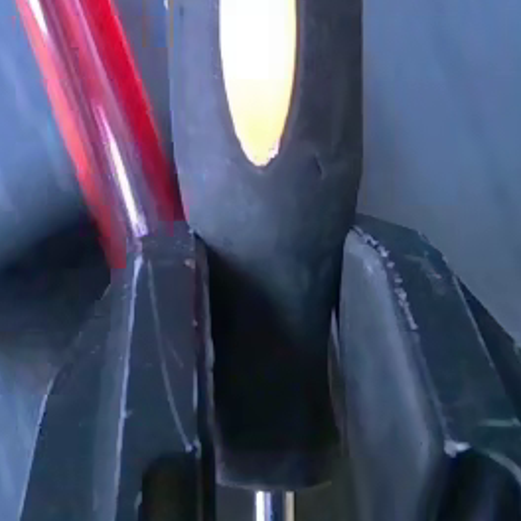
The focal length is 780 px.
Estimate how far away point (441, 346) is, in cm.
7.1
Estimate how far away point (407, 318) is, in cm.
7.4
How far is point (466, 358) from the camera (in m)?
0.07
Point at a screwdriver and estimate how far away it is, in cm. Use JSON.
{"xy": [269, 0], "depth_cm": 8.7}
